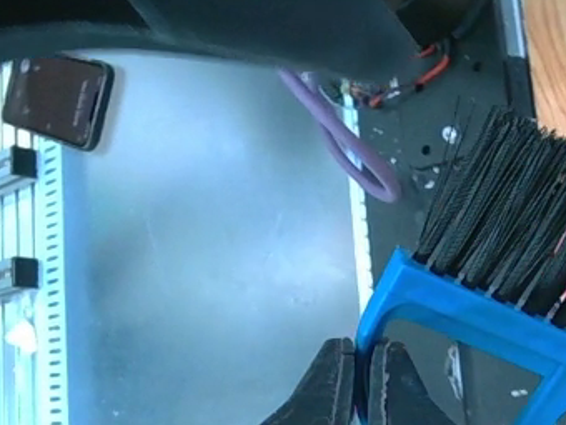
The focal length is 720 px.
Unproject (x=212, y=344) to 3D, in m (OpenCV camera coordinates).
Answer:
(-0.052, 0.100, 0.541)

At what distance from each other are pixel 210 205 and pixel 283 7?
15.35 inches

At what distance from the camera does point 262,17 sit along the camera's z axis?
177mm

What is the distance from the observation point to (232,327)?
52.9 centimetres

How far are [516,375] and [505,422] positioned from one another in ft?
0.088

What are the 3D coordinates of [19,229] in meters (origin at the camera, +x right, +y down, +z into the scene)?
(-0.260, 0.018, 0.745)

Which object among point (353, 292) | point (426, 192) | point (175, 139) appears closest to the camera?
point (426, 192)

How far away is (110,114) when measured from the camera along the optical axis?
664mm

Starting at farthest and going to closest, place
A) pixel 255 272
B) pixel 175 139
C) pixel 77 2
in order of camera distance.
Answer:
1. pixel 175 139
2. pixel 255 272
3. pixel 77 2

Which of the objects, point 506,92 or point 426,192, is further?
point 426,192

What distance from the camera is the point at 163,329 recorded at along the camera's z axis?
581mm

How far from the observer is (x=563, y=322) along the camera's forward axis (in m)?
0.131

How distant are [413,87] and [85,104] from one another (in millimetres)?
339

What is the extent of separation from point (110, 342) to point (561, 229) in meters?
0.547

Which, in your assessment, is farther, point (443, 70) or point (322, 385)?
point (443, 70)

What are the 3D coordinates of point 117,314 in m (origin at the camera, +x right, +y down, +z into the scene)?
(-0.139, 0.088, 0.623)

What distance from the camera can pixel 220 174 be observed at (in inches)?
21.98

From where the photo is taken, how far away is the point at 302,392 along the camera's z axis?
107mm

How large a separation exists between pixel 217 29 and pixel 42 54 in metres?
0.044

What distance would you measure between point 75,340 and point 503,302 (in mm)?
585

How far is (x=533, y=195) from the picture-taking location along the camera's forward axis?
126mm

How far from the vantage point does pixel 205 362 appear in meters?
0.544

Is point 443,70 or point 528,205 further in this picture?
point 443,70
